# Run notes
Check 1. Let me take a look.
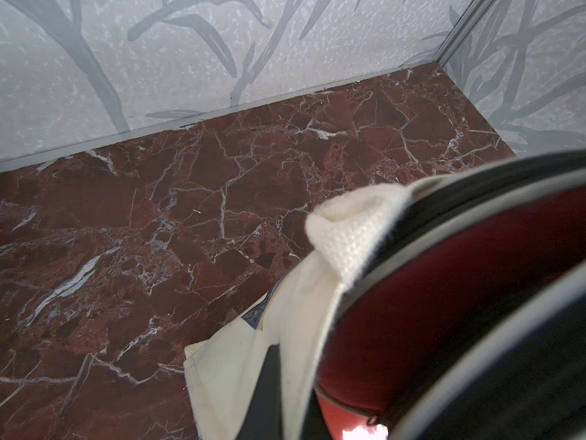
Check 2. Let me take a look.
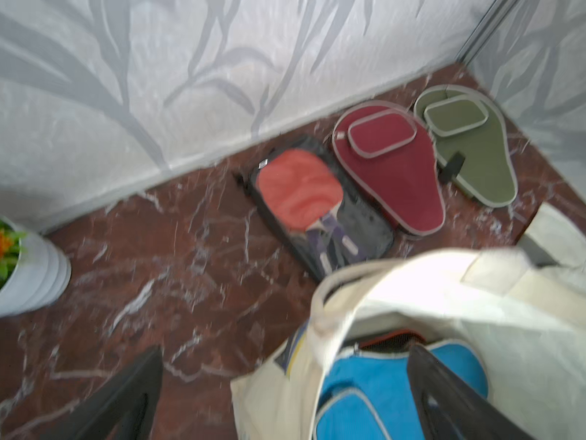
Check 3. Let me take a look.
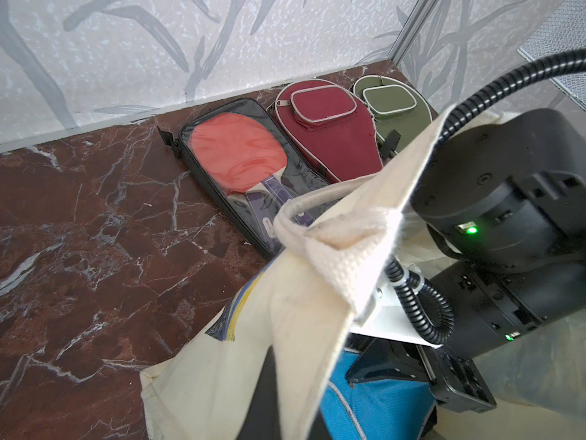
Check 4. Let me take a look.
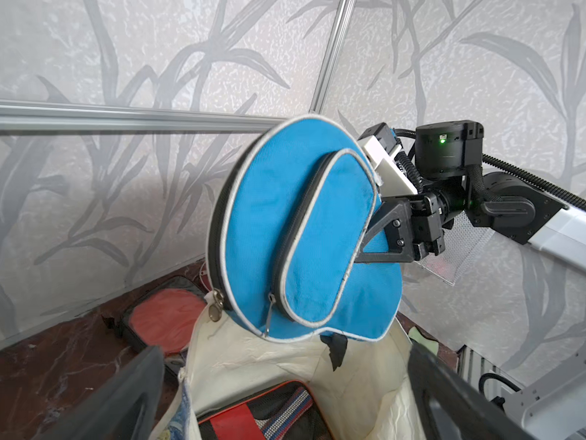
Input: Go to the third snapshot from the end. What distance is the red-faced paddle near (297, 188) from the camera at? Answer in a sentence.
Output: The red-faced paddle near (297, 188) sits about 47.4 centimeters away.
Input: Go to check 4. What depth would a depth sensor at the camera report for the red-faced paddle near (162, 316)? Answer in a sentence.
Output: The red-faced paddle near (162, 316) sits about 53.0 centimeters away.
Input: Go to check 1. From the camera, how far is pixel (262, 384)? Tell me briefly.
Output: Estimated at 7.3 centimeters.
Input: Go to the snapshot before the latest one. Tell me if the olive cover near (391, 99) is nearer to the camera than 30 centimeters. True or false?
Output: False.
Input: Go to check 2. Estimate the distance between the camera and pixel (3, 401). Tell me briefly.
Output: Looks like 34.9 centimeters.
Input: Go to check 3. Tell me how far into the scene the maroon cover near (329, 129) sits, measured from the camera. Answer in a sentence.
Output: Its depth is about 47.9 centimeters.
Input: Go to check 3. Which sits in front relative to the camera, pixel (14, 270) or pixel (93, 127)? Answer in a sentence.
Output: Pixel (14, 270) is nearer.
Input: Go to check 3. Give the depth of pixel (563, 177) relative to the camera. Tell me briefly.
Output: Approximately 10.1 centimeters.
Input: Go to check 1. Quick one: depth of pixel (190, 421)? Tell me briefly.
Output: Close to 28.2 centimeters.
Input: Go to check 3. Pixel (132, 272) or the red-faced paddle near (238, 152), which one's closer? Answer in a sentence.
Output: It's pixel (132, 272).
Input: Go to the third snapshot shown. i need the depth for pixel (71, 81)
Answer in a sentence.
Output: Its depth is about 35.5 centimeters.
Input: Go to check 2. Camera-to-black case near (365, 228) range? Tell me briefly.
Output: Estimated at 45.4 centimeters.
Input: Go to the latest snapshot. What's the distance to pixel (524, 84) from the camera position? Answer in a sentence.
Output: That's 56.4 centimeters.
